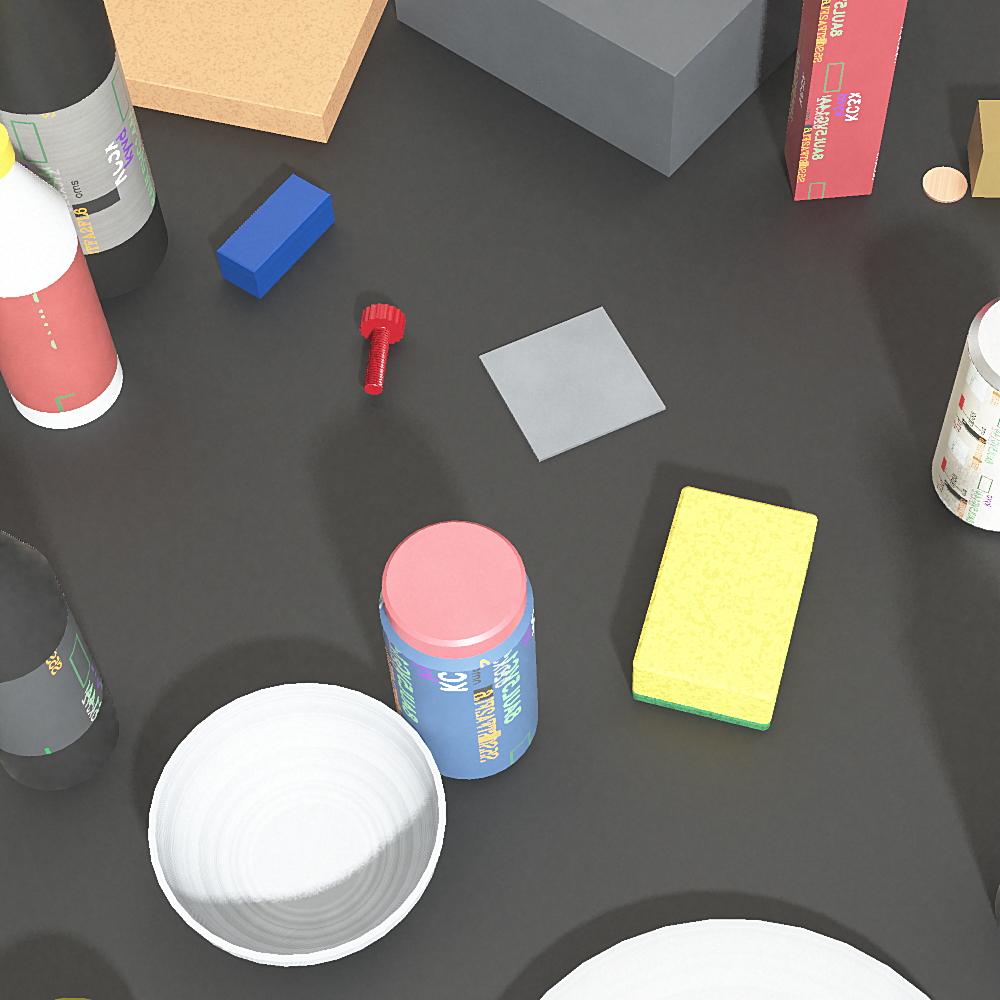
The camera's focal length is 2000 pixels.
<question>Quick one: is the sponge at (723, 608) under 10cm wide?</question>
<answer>Yes</answer>
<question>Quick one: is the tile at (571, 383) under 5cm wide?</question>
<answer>No</answer>
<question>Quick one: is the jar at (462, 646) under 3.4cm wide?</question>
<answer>No</answer>
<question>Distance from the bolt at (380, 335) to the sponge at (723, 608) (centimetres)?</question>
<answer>Best guess: 25.0cm.</answer>
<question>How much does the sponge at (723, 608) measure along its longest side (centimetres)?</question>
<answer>Roughly 10.9cm.</answer>
